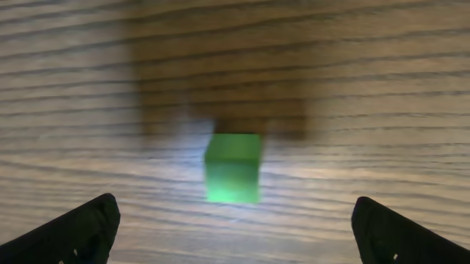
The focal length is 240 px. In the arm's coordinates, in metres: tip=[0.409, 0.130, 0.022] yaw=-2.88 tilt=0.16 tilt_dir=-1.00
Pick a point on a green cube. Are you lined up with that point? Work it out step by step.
Green cube: at (233, 168)
Going straight down, the gripper lands at: (236, 185)
Error right in the image ≈ -0.002 m
Error up in the image ≈ 0.010 m
Image right, in the arm's axes = (cos(yaw), sin(yaw)) = (cos(-2.88), sin(-2.88)) = (-0.966, -0.259)
Image up, in the arm's axes = (-sin(yaw), cos(yaw)) = (0.259, -0.966)
Move = error right × image right + error up × image up = -0.002 × (-0.966, -0.259) + 0.010 × (0.259, -0.966) = (0.005, -0.009) m
Target = tip + move = (0.409, 0.130) + (0.005, -0.009) = (0.414, 0.121) m
Length of the move = √(0.005² + (-0.009)²) = 0.010 m
Lined up (within 0.02 m)? 0.010 < 0.02, so yes
